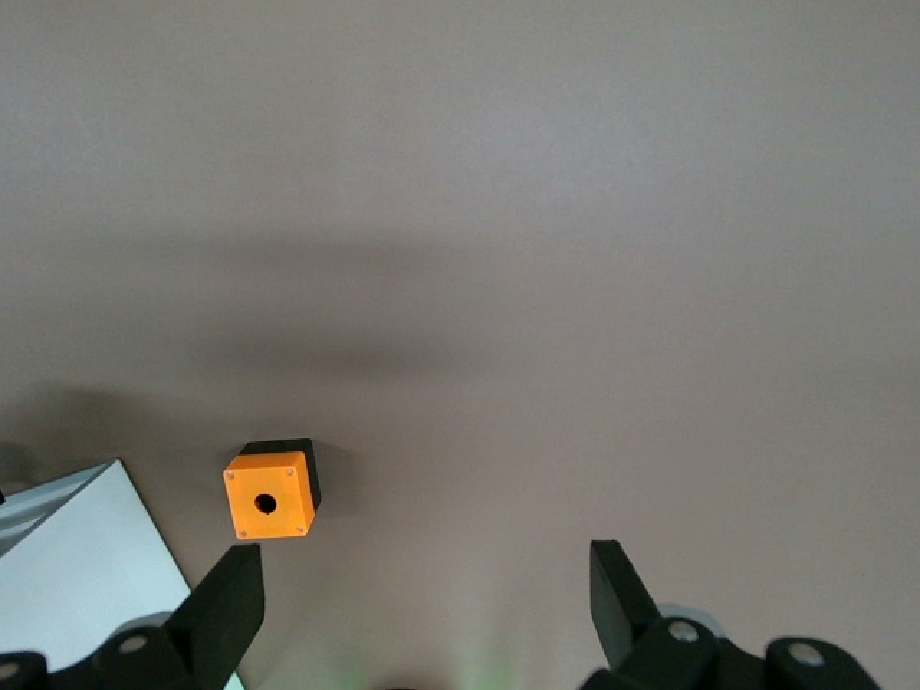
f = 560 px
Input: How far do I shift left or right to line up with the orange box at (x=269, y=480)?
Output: Left: 17.6cm
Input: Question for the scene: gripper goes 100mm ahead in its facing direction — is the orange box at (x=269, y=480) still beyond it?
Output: Yes
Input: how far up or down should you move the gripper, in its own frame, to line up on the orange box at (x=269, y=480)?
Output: Down: 11.4cm
